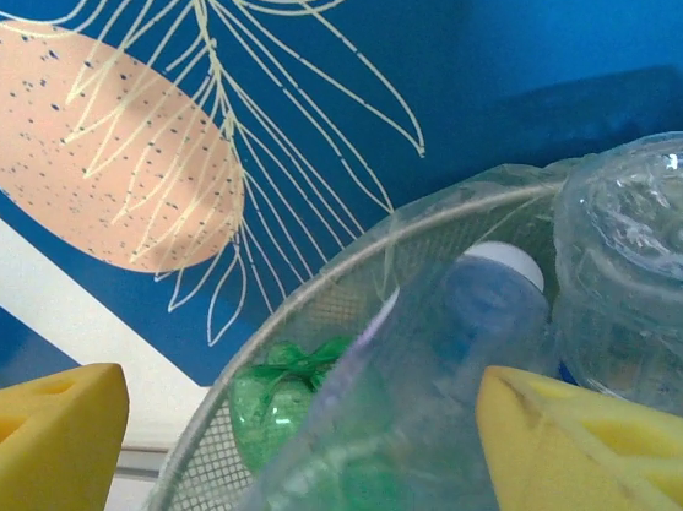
I'm aiming for the white cap: left or right from here?
right

Along the tool's pointing axis, how far past the tip is the white cap?
7.7 cm

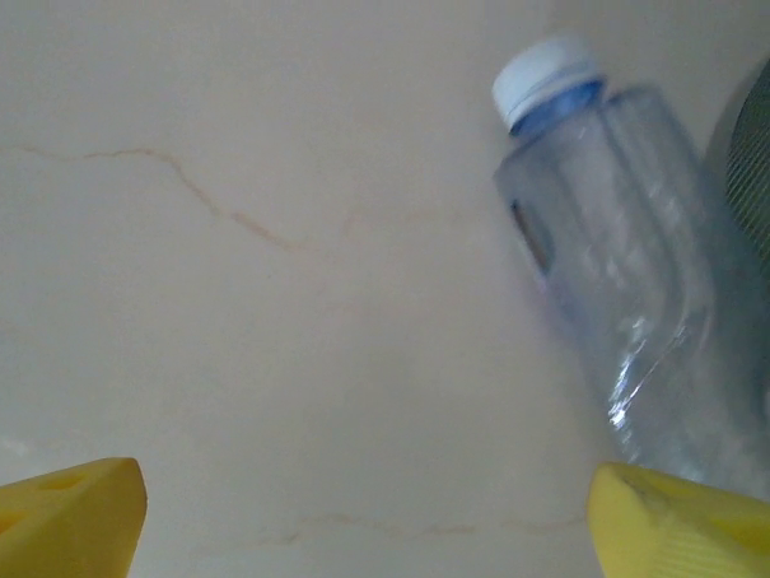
I'm aiming for the white cap: left or right from here?
right

Along the tool's pointing axis, how far past the tip is the blue-capped bottle?
6.1 cm

